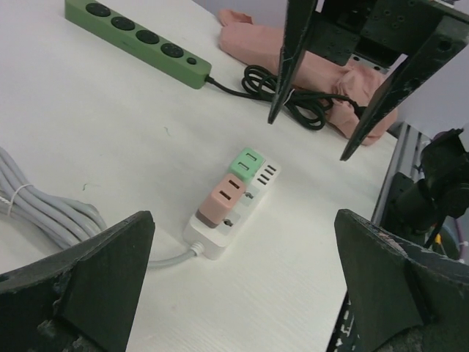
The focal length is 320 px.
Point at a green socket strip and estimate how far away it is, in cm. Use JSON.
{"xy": [89, 14], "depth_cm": 48.7}
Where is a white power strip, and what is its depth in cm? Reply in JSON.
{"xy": [216, 237], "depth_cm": 32.3}
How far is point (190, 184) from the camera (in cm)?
39.1
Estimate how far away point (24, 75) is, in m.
0.40
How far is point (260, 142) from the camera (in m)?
0.49
